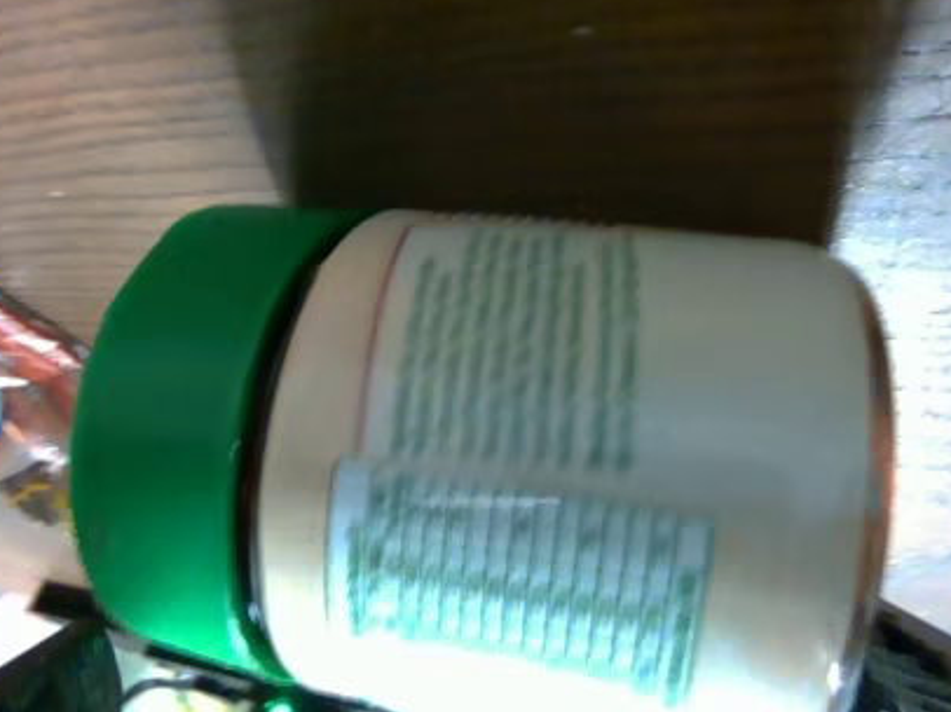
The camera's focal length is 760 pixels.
<question>How far above or below the gripper's pointing line does the green lid at (200, 312) sit in the in-hand camera? Roughly is fine. Reply in plain English.</question>
<answer>Relative to where the jaws point in the wrist view, the green lid at (200, 312) is 43 millimetres up.</answer>
<question>In gripper-forward terms, how far away is the green lid at (200, 312) from the tips? Roughly is fine. Reply in plain English.</question>
<answer>The approach-axis offset between the TCP and the green lid at (200, 312) is 8 millimetres.</answer>
<question>How far is the green lid at (200, 312) laterally from where the fingertips are? Roughly is fine. Reply in plain English.</question>
<answer>To line the gripper up with the green lid at (200, 312), it needs to move 27 millimetres to the left.</answer>
